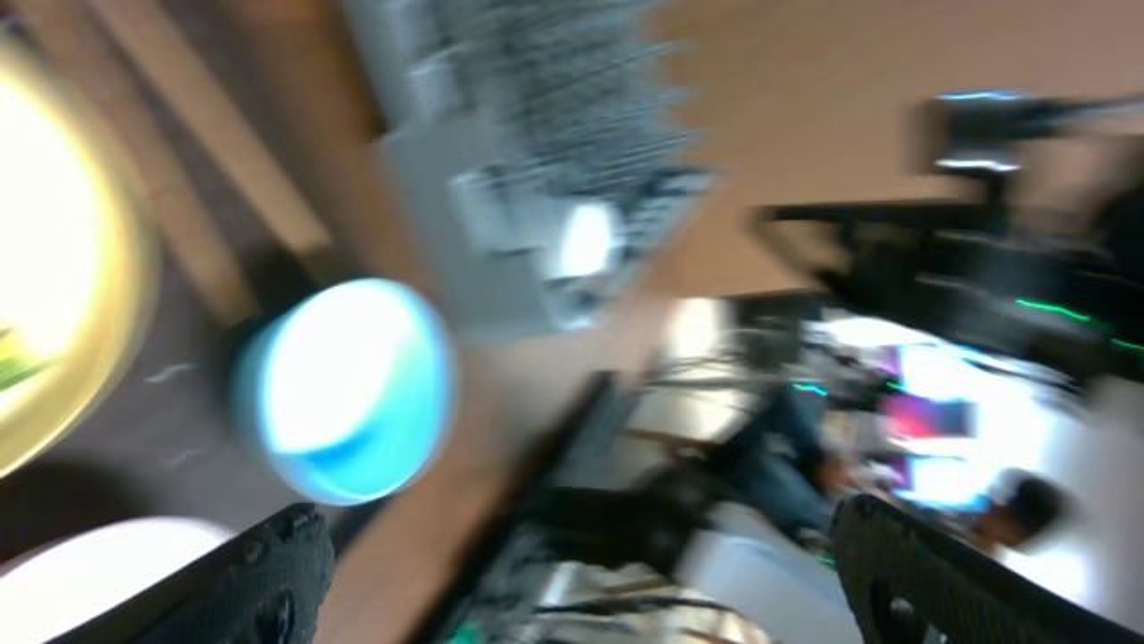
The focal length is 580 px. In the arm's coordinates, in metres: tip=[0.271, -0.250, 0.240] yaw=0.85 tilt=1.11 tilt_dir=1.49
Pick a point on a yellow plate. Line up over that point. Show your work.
Yellow plate: at (77, 247)
Where the gripper would land: (51, 441)
Gap right in the picture ~ 0.004 m
Gap up in the picture ~ 0.077 m
Picture right, in the arm's axes = (cos(yaw), sin(yaw)) = (cos(0.85), sin(0.85)) = (0.660, 0.751)
Picture up, in the arm's axes = (-sin(yaw), cos(yaw)) = (-0.751, 0.660)
Move = gap right * picture right + gap up * picture up = 0.004 * (0.660, 0.751) + 0.077 * (-0.751, 0.660) = (-0.055, 0.054) m
Goal = tip + move = (0.271, -0.250) + (-0.055, 0.054) = (0.216, -0.196) m
Distance to move = sqrt((-0.055)**2 + 0.054**2) = 0.077 m
Lined up before moving (within 0.02 m)? 0.077 >= 0.02, so no
